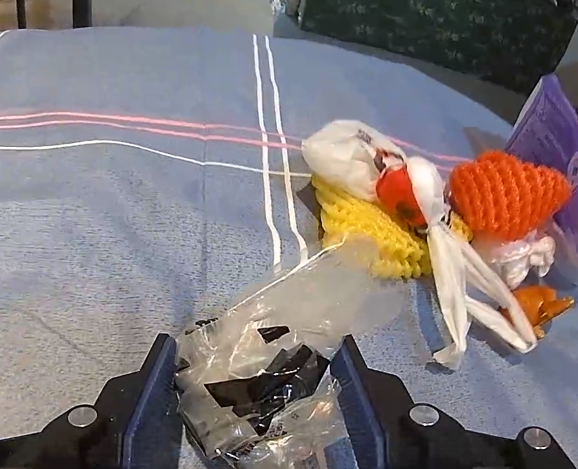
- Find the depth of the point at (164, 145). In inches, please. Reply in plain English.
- The point at (164, 145) appears at a camera distance of 9.1 in.
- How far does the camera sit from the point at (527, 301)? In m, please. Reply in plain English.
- Along the camera's viewing axis, the point at (527, 301) is 0.208 m out.
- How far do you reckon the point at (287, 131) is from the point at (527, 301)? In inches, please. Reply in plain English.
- A straight line from the point at (287, 131) to the point at (527, 301) would be 7.7 in long.
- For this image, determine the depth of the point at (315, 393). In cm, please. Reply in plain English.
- In this image, the depth of the point at (315, 393) is roughly 11.6 cm.
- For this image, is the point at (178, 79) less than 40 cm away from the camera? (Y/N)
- Y
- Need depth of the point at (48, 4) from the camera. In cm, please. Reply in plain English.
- The distance from the camera to the point at (48, 4) is 87.4 cm.
